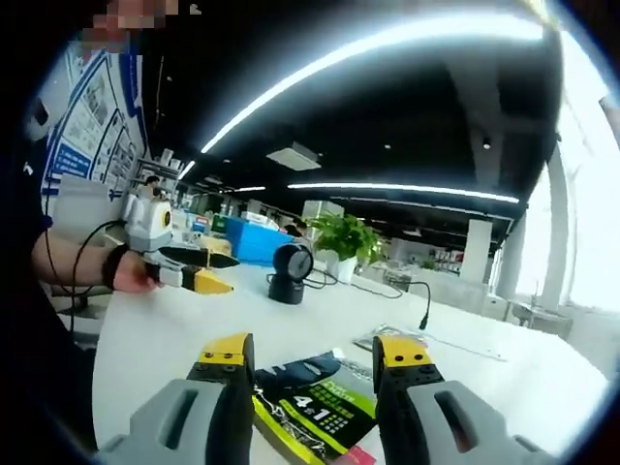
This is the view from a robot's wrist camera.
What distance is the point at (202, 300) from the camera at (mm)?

Estimated at 300 mm.

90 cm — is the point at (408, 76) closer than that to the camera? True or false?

False

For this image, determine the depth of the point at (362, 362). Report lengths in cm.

I'd estimate 24.8 cm.

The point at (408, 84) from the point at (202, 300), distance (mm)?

Close to 2537 mm.

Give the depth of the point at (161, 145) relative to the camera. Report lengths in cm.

411.3 cm or so.

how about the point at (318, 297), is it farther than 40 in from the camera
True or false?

False

